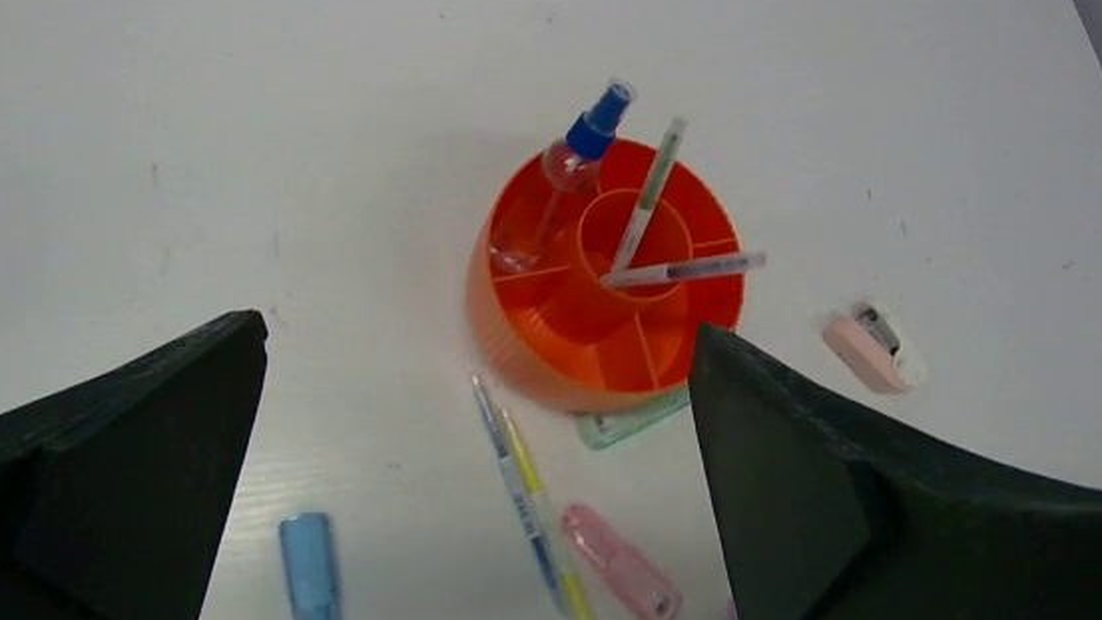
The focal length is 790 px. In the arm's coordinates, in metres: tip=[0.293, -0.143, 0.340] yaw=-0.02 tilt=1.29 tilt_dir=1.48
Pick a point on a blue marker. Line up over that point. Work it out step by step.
Blue marker: at (307, 531)
Where the gripper would land: (357, 493)
Offset right in the picture ≈ -0.026 m
Offset up in the picture ≈ -0.022 m
Picture right, in the arm's axes = (cos(yaw), sin(yaw)) = (cos(-0.02), sin(-0.02)) = (1.000, -0.020)
Picture up, in the arm's axes = (-sin(yaw), cos(yaw)) = (0.020, 1.000)
Move = offset right · picture right + offset up · picture up = -0.026 · (1.000, -0.020) + (-0.022) · (0.020, 1.000) = (-0.026, -0.021) m
Target = tip + move = (0.293, -0.143) + (-0.026, -0.021) = (0.267, -0.164) m
Distance to move = √((-0.026)² + (-0.021)²) = 0.033 m
Lined up before moving (within 0.02 m)? 0.033 ≥ 0.02, so no
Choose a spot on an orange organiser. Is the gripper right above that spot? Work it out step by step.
Orange organiser: at (580, 345)
Where the gripper would land: (357, 493)
Offset right in the picture ≈ 0.123 m
Offset up in the picture ≈ 0.086 m
Picture right, in the arm's axes = (cos(yaw), sin(yaw)) = (cos(-0.02), sin(-0.02)) = (1.000, -0.020)
Picture up, in the arm's axes = (-sin(yaw), cos(yaw)) = (0.020, 1.000)
Move = offset right · picture right + offset up · picture up = 0.123 · (1.000, -0.020) + 0.086 · (0.020, 1.000) = (0.125, 0.084) m
Target = tip + move = (0.293, -0.143) + (0.125, 0.084) = (0.418, -0.059) m
Distance to move = √(0.125² + 0.084²) = 0.151 m
Lined up (within 0.02 m)? 0.151 ≥ 0.02, so no
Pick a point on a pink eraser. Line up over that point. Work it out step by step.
Pink eraser: at (630, 575)
Where the gripper would land: (357, 493)
Offset right in the picture ≈ 0.158 m
Offset up in the picture ≈ -0.041 m
Picture right, in the arm's axes = (cos(yaw), sin(yaw)) = (cos(-0.02), sin(-0.02)) = (1.000, -0.020)
Picture up, in the arm's axes = (-sin(yaw), cos(yaw)) = (0.020, 1.000)
Move = offset right · picture right + offset up · picture up = 0.158 · (1.000, -0.020) + (-0.041) · (0.020, 1.000) = (0.157, -0.044) m
Target = tip + move = (0.293, -0.143) + (0.157, -0.044) = (0.450, -0.187) m
Distance to move = √(0.157² + (-0.044)²) = 0.163 m
Lined up before moving (within 0.02 m)? 0.163 ≥ 0.02, so no
